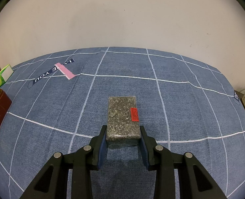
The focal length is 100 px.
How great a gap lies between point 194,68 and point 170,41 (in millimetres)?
121

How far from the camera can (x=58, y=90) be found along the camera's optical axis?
17.7 cm

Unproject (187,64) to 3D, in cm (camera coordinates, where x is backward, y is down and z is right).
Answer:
(-25.8, -11.0, 20.3)

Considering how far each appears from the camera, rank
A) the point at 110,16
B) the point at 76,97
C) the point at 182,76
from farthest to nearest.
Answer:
the point at 110,16
the point at 182,76
the point at 76,97

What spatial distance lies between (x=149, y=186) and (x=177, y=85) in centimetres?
18.6

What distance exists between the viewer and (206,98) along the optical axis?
0.551ft

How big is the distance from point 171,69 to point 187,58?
5.72 inches

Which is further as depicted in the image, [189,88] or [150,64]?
[150,64]

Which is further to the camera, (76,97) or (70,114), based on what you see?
(76,97)

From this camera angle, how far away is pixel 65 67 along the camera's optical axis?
0.232m

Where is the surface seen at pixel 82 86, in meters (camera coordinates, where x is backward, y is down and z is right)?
(-0.181, -0.024, -0.076)

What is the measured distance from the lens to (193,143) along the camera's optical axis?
0.362ft

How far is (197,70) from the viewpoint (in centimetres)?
24.5

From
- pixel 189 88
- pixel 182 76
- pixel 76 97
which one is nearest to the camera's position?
pixel 76 97

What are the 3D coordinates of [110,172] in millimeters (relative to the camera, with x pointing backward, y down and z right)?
(-92, 81, -13)

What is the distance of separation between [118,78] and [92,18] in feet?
0.807

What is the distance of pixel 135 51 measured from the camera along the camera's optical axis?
287 millimetres

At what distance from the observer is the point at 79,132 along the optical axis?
0.124m

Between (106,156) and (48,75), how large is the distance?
0.248 m

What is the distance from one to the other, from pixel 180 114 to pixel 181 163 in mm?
98

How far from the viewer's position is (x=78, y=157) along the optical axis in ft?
0.209

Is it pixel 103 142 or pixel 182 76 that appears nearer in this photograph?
pixel 103 142

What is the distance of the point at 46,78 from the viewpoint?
8.11 inches
